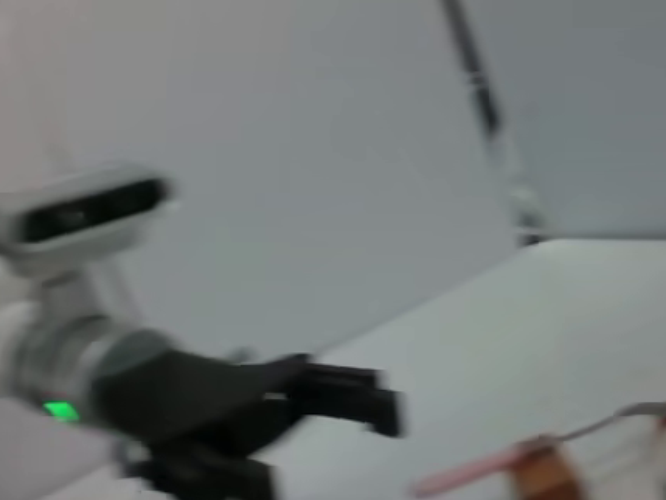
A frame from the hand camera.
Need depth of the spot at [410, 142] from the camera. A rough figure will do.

Around 0.96 meters.

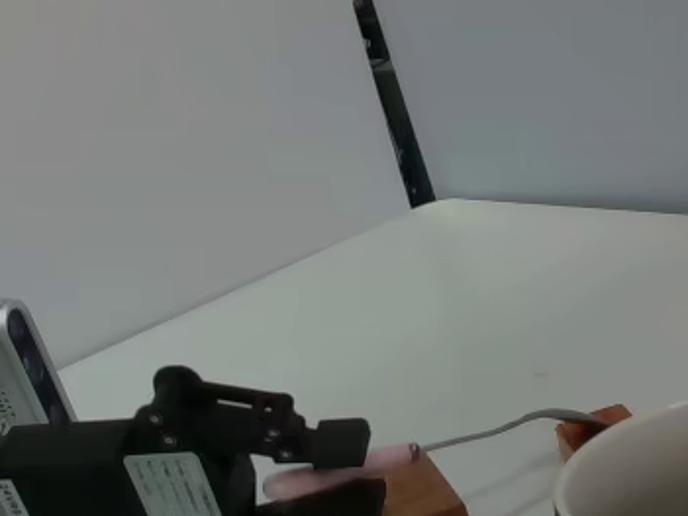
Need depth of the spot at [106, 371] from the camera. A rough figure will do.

Around 0.84 meters.

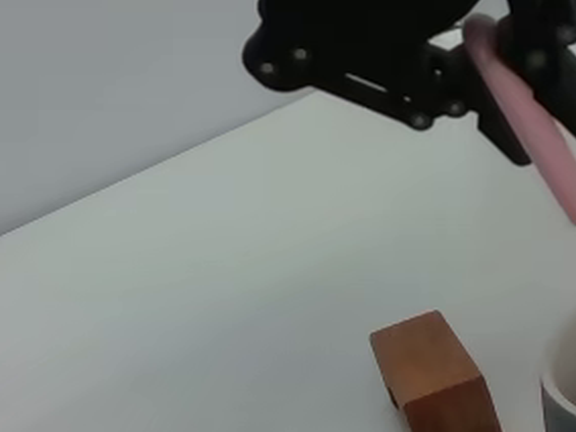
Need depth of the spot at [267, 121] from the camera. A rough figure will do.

Around 0.92 meters.

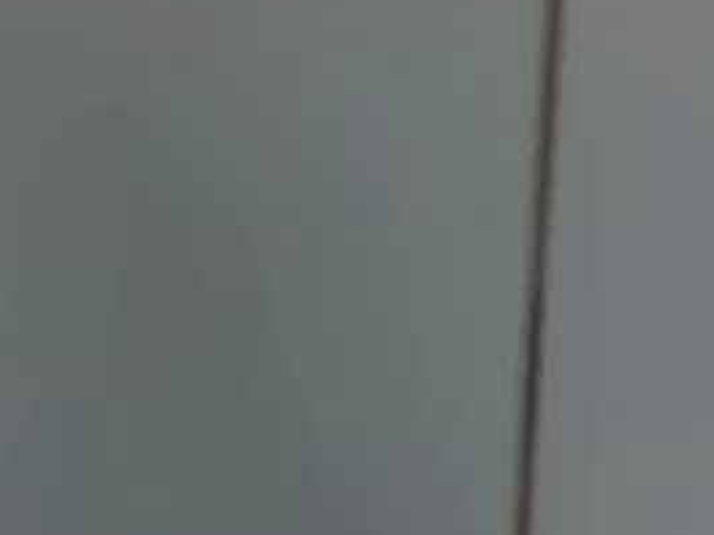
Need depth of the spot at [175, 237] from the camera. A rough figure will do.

Around 0.54 meters.

